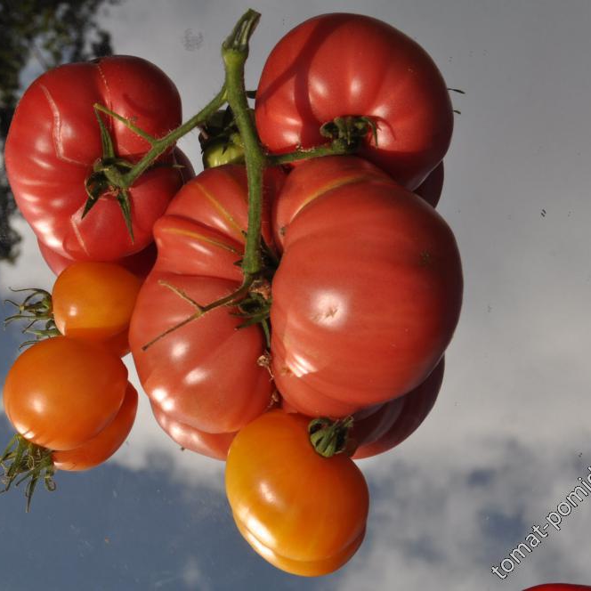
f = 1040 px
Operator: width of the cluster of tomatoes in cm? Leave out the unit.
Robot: 16.6
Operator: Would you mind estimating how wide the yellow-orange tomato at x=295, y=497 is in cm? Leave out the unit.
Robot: 5.1
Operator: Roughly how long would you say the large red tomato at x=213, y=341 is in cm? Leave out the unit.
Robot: 10.3
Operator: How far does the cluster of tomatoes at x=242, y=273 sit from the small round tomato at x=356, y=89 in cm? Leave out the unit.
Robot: 8.3
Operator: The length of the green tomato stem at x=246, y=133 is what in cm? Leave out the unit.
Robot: 9.7
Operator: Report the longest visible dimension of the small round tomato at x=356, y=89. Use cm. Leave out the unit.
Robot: 7.6
